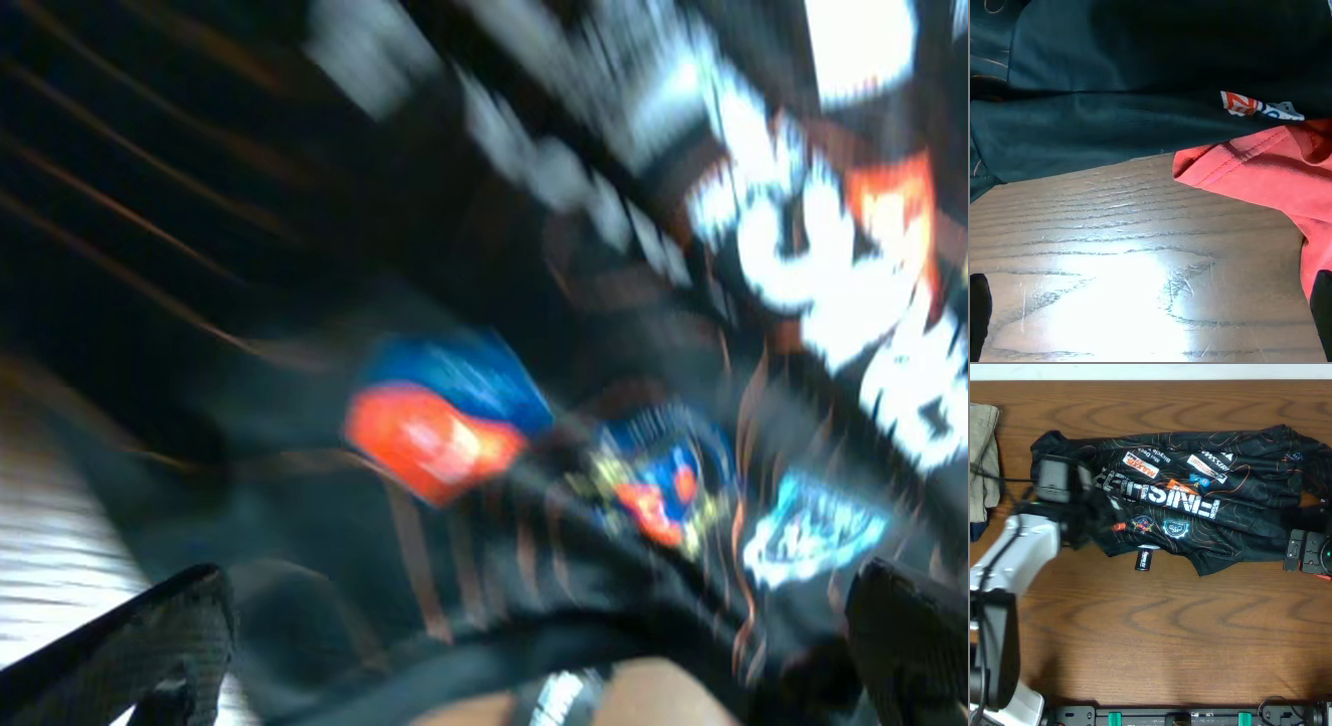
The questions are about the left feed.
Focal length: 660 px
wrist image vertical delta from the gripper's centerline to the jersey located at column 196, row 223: Up by 4 centimetres
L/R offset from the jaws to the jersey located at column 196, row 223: Left by 6 centimetres
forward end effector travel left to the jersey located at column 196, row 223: 4 centimetres
